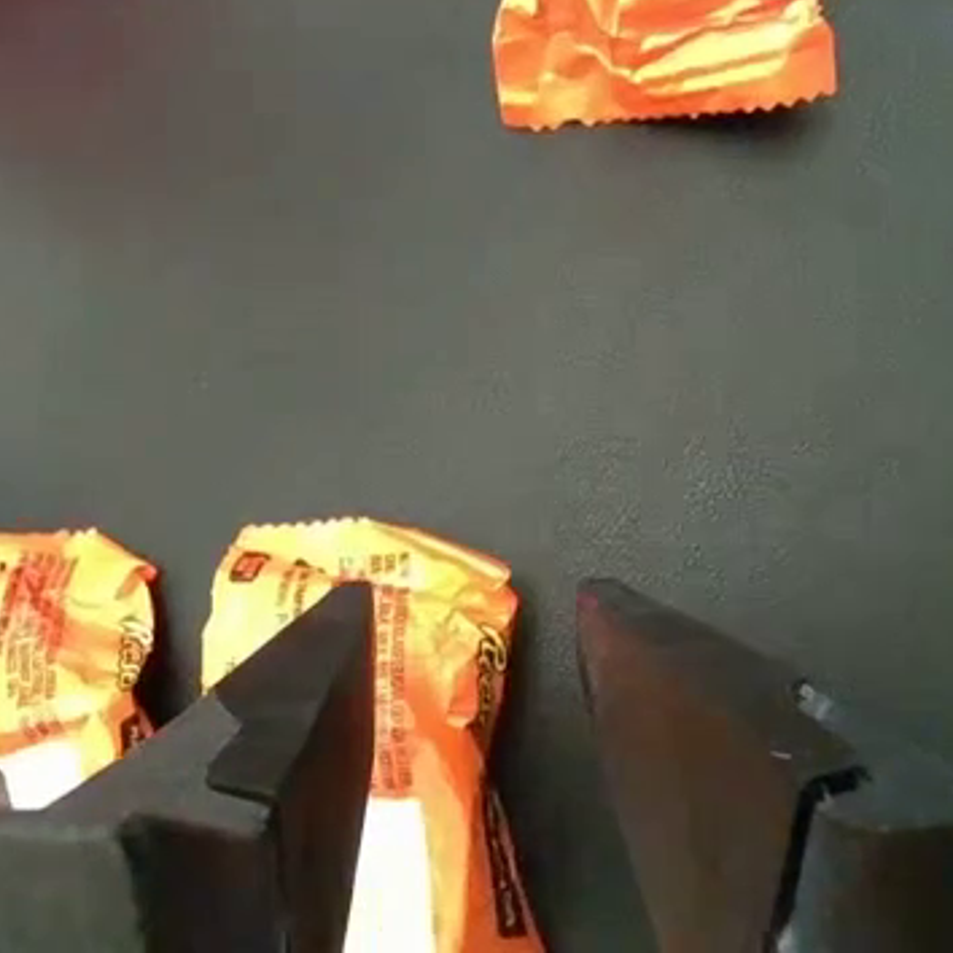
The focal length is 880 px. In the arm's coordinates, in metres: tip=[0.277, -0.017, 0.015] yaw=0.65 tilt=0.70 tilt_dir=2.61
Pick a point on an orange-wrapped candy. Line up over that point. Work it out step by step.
Orange-wrapped candy: at (424, 644)
Going straight down, the gripper lands at: (490, 639)
Error right in the picture: about -0.008 m
Error up in the picture: about -0.001 m
Picture right, in the arm's axes = (cos(yaw), sin(yaw)) = (cos(0.65), sin(0.65)) = (0.796, 0.605)
Picture up, in the arm's axes = (-sin(yaw), cos(yaw)) = (-0.605, 0.796)
Move = error right * picture right + error up * picture up = -0.008 * (0.796, 0.605) + (-0.001) * (-0.605, 0.796) = (-0.006, -0.006) m
Target = tip + move = (0.277, -0.017) + (-0.006, -0.006) = (0.271, -0.023) m
Distance to move = sqrt((-0.006)^2 + (-0.006)^2) = 0.008 m
Lined up already (within 0.02 m)? 0.008 < 0.02, so yes
